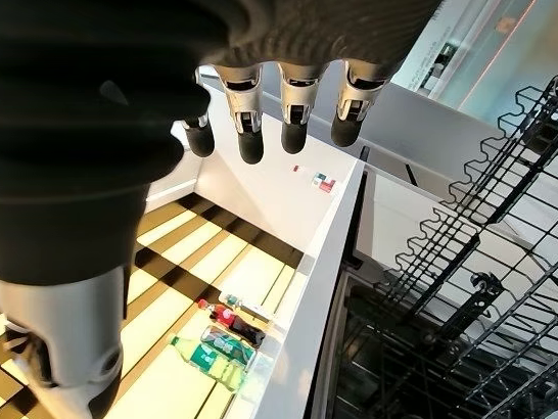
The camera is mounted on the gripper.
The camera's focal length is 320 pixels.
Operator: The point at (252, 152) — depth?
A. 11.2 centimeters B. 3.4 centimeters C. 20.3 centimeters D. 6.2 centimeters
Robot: C.
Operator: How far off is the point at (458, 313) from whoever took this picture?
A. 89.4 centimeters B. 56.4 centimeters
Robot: B.
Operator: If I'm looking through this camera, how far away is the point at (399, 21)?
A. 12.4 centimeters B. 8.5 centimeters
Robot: B.
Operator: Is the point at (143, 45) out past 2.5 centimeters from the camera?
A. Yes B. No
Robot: A.
